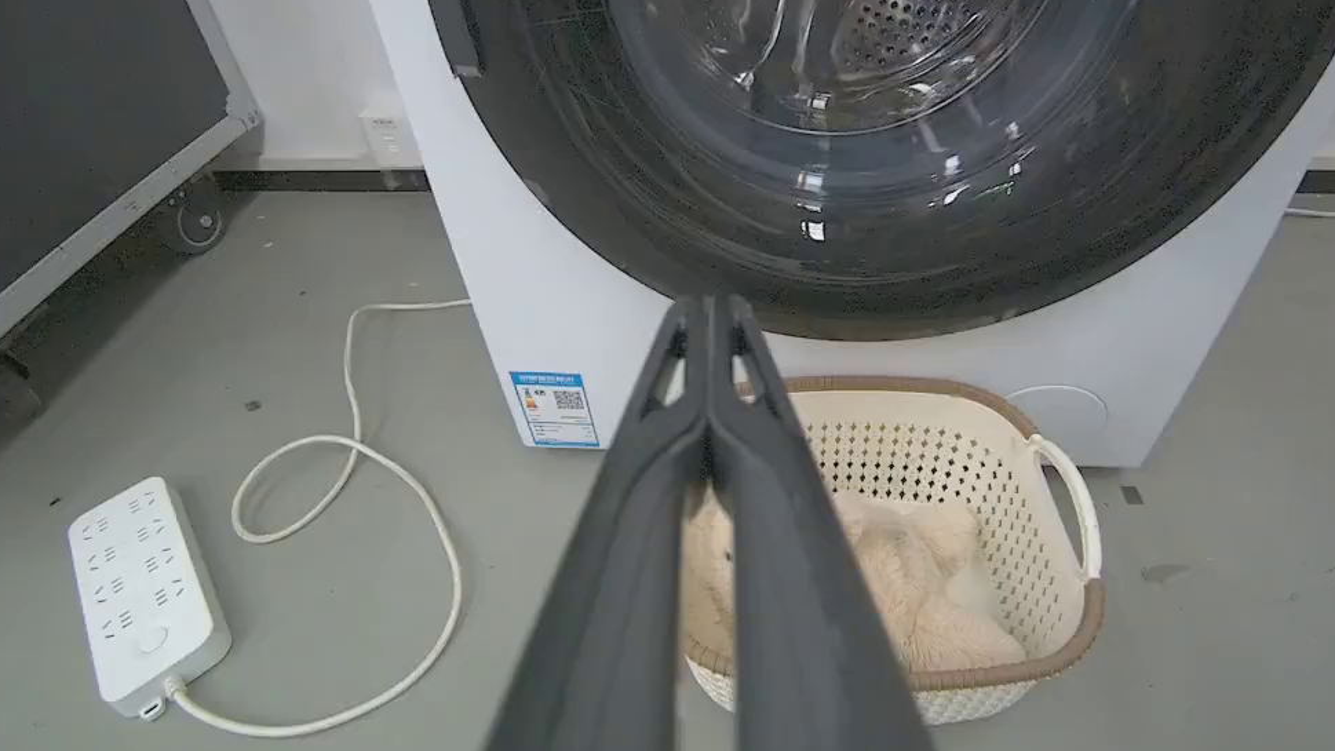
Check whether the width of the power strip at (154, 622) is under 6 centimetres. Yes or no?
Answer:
No
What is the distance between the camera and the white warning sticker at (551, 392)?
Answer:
Somewhere near 63.1 centimetres.
